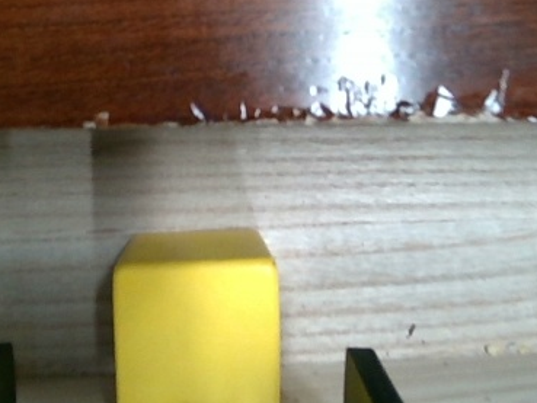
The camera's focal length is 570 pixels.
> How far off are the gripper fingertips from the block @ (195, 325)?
approximately 1.1 cm
